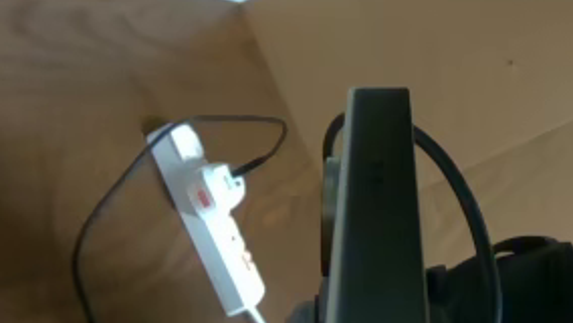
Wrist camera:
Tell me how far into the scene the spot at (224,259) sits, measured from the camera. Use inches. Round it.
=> 27 inches
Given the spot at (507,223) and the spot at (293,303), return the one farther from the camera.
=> the spot at (507,223)
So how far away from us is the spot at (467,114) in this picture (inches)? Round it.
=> 39 inches
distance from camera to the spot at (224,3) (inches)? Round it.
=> 41 inches
